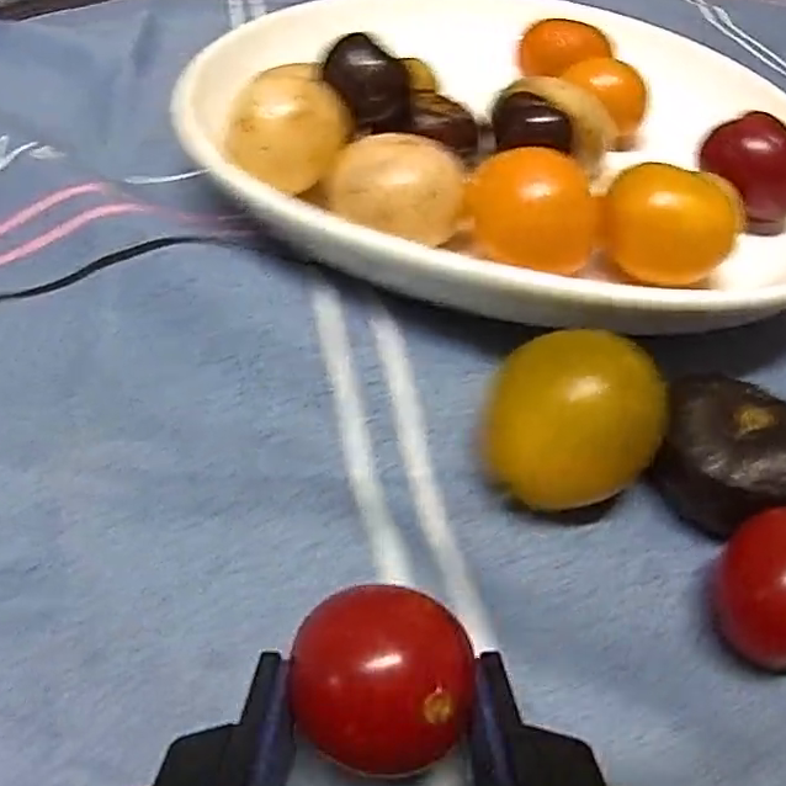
The real width of the yellow-green fruit at (577,407) is roughly 39 millimeters.
The real width of the red cherry tomato at (378,685) is roughly 28 millimeters.
Checking the yellow-green fruit at (577,407) against the red cherry tomato at (378,685), the one with less depth is the red cherry tomato.
